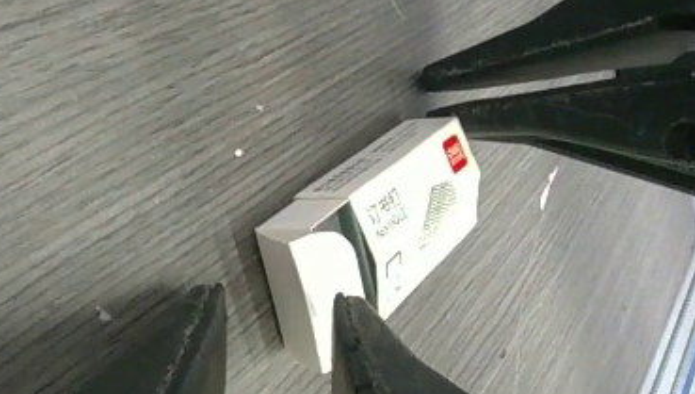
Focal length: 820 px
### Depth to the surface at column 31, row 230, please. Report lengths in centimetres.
11.8 centimetres.

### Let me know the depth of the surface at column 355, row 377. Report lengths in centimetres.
10.0 centimetres.

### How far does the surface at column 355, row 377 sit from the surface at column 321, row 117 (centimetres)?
9.4 centimetres.

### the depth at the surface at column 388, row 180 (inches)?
7.0 inches.

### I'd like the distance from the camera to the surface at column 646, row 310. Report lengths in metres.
0.466 metres.

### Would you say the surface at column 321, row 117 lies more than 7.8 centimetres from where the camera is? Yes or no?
Yes.

